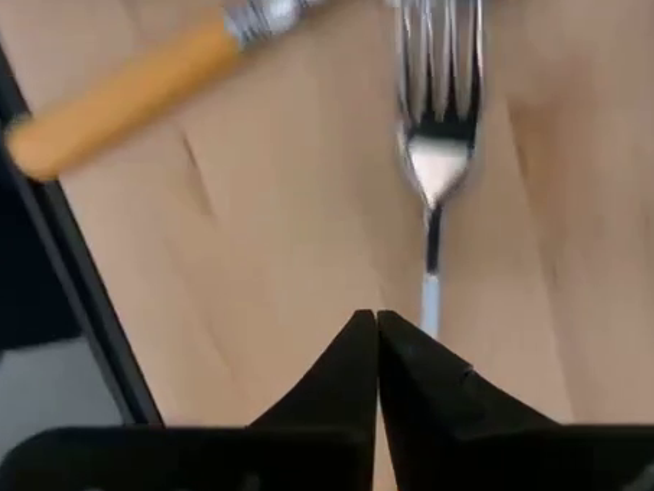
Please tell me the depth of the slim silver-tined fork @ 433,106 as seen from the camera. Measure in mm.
122 mm
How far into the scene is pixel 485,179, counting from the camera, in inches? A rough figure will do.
5 in
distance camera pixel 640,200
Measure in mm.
116 mm
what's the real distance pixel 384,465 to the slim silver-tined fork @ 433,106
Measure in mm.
122 mm
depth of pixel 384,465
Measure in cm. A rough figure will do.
16 cm
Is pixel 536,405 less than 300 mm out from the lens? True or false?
true
